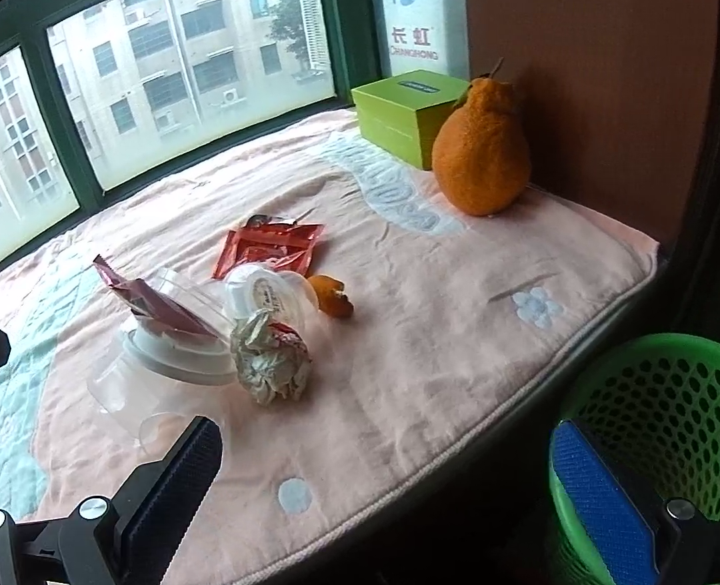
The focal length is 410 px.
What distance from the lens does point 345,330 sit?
13.03 inches

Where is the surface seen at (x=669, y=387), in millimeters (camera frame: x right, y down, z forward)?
(314, 95, 323)

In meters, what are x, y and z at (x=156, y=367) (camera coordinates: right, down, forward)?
(-0.137, 0.049, 0.248)

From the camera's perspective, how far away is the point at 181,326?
27.7 cm

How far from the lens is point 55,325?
42.5cm

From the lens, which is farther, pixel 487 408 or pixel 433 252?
pixel 433 252

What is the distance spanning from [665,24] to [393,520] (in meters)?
0.429

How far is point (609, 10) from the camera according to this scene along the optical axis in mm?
248

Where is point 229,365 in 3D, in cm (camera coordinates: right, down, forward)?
(-9.7, 5.3, 29.0)

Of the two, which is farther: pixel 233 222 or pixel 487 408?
pixel 233 222

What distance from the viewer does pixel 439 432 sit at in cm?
24.5

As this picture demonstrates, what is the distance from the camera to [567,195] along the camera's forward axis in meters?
0.410

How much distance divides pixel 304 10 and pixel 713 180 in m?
0.806

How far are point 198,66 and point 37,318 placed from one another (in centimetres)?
54.8

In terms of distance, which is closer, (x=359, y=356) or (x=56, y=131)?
(x=359, y=356)

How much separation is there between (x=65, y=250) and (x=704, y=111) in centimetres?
87.9

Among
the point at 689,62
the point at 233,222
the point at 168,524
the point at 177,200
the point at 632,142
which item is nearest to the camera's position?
the point at 168,524

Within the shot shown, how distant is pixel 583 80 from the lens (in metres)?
0.318

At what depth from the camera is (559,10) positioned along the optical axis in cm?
29.4

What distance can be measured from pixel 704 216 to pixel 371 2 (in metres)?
0.763

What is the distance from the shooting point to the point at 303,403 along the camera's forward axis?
0.927ft

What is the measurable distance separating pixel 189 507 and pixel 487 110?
406 millimetres

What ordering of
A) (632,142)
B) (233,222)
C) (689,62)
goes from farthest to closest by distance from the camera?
(233,222), (632,142), (689,62)
